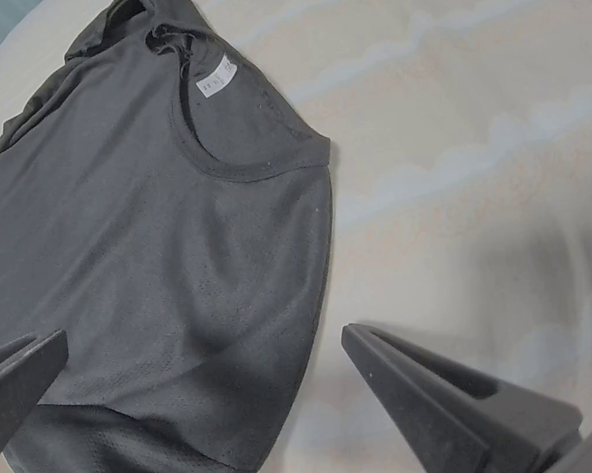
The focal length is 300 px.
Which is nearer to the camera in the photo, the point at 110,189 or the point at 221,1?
the point at 110,189

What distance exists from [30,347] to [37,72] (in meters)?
0.530

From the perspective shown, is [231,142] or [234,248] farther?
[231,142]

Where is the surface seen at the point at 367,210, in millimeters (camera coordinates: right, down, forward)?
(30, -10, 128)

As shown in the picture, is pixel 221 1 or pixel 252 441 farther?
pixel 221 1

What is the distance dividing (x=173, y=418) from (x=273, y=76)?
0.186 m

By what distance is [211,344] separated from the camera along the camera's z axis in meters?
0.120

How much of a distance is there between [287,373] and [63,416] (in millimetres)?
122

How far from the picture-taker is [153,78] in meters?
0.196

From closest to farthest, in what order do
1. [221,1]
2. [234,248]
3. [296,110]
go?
[234,248] < [296,110] < [221,1]

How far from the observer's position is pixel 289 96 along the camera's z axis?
0.523ft

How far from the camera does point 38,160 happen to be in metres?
0.211

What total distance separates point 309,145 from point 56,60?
464 mm

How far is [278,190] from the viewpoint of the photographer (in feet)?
0.453

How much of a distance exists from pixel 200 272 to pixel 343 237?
0.210 ft

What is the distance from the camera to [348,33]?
163 mm

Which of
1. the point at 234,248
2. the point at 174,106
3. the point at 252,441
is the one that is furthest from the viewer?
the point at 174,106

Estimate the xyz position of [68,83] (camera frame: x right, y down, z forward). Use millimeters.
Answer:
(-238, -163, 233)

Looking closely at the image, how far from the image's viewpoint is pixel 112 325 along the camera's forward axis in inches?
5.28

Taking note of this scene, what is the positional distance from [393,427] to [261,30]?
234mm

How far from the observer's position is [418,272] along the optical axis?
0.379ft

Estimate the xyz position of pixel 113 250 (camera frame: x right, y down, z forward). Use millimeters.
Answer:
(-102, 11, 151)

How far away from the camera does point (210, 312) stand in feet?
0.412
